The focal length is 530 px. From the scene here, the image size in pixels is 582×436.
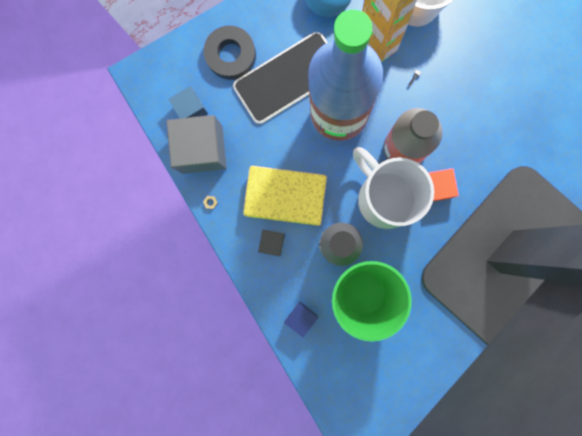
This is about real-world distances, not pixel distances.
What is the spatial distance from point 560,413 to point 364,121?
0.373 meters

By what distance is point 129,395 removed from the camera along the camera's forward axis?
4.837 feet

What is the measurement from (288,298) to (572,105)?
47.0 cm

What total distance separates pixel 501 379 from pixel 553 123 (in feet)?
1.310

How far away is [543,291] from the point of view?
53.5cm

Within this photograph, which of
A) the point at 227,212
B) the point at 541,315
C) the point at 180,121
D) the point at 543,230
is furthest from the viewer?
the point at 227,212

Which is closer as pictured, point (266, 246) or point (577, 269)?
point (577, 269)

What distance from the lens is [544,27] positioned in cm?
71.1

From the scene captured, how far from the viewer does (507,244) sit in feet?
2.180

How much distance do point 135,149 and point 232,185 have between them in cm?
88.1

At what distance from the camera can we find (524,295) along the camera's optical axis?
683 mm

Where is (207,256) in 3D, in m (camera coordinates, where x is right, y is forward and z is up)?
(-0.233, 1.484, -0.107)

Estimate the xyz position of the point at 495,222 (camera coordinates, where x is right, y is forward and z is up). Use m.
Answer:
(0.274, 0.690, -0.006)

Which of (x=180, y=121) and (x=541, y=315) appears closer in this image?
(x=541, y=315)

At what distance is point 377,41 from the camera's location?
66.2 centimetres

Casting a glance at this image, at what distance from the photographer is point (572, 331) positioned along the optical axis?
42.8 cm

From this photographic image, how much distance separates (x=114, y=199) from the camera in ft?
4.943
